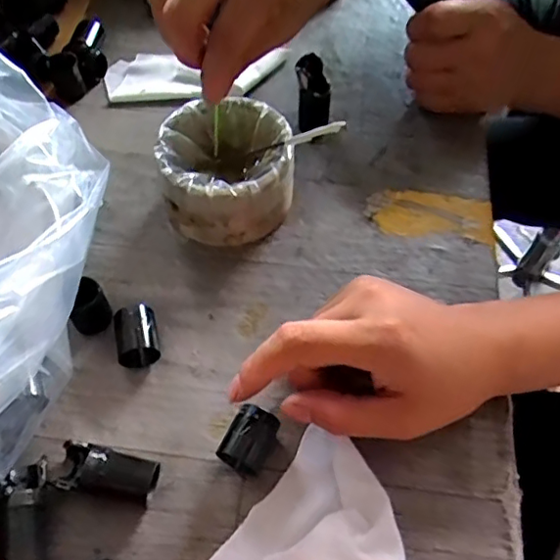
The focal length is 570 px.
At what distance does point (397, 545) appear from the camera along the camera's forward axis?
263mm

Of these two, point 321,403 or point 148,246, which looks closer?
point 321,403

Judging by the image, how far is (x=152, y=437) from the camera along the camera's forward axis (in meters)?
0.30

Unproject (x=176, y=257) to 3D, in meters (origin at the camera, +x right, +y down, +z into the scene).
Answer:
(-0.065, -0.014, 0.358)

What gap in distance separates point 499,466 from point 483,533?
3.5 cm

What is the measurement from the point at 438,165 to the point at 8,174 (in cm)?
27.5

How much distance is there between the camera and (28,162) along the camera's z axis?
26.7 centimetres

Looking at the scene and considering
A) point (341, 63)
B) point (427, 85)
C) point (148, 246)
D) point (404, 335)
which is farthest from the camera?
point (341, 63)

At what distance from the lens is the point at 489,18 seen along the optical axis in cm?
38.0

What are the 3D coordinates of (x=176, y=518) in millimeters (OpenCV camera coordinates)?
(-50, 116, 276)

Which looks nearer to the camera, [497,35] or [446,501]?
[446,501]

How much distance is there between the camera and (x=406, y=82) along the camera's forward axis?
42.6 centimetres

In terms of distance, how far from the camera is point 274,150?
1.142ft

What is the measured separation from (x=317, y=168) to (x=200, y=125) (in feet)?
0.29

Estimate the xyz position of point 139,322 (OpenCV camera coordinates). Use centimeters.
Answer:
(-7.8, 2.4, 31.4)

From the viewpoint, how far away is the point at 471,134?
0.42m

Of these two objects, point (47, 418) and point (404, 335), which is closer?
point (404, 335)

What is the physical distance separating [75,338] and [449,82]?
0.993 ft

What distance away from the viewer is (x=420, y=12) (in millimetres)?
376

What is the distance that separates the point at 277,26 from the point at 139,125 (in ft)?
0.48

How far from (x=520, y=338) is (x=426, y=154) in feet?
0.56

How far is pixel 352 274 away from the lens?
35.4 cm

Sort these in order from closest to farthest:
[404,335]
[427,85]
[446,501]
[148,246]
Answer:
[404,335], [446,501], [148,246], [427,85]
